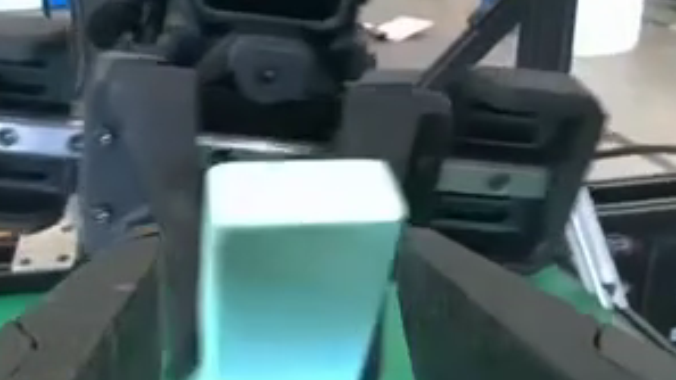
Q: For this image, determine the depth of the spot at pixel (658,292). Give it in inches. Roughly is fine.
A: 29 in
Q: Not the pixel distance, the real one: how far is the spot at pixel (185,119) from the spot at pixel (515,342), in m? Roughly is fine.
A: 0.12 m
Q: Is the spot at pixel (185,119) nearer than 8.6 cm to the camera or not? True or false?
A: false
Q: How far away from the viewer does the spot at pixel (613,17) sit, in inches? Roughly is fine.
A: 168 in
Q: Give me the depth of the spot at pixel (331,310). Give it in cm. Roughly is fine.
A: 12 cm
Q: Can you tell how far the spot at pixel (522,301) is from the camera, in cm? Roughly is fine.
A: 9 cm
